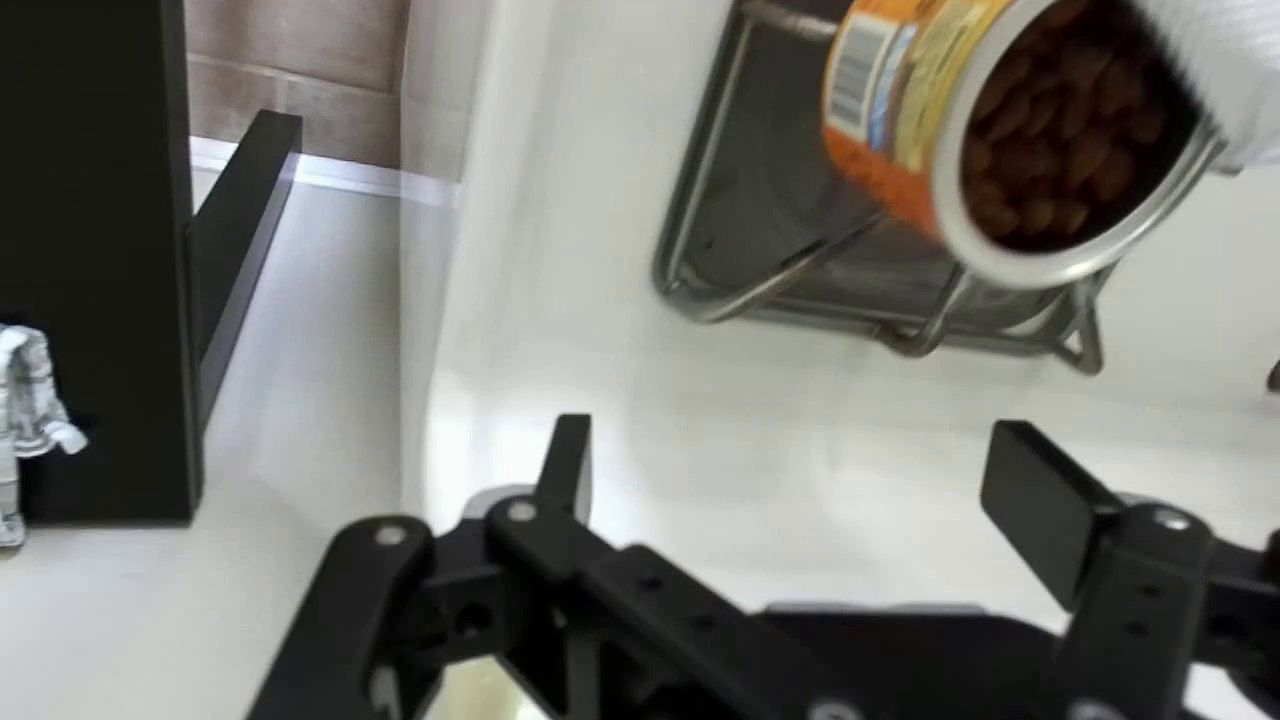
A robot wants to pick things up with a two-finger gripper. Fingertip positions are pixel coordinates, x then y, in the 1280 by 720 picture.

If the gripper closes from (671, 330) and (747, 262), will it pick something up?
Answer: No

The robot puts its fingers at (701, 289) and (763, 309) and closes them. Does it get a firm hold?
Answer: No

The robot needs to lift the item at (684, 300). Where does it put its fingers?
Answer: [[727, 267], [739, 328]]

